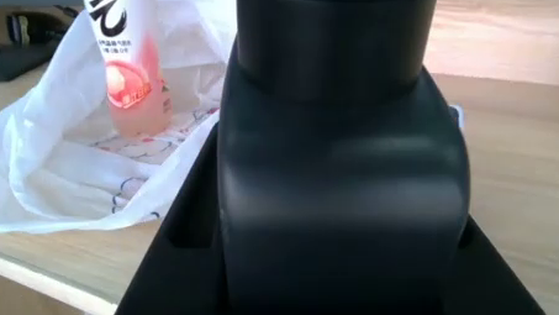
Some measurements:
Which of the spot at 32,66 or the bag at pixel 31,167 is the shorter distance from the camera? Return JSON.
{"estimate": "bag at pixel 31,167"}
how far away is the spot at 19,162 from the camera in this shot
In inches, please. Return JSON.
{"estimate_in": 13.1}
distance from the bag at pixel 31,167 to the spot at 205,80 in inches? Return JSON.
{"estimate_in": 9.7}
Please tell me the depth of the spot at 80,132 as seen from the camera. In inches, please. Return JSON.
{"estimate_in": 17.1}
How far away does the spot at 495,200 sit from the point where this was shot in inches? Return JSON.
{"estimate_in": 13.1}
